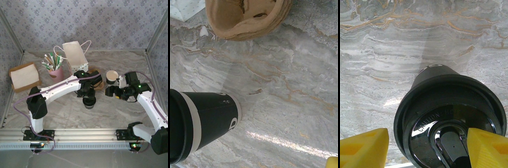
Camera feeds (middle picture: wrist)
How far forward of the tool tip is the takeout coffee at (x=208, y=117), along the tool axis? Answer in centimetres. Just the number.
10.1
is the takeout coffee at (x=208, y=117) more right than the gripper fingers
No.
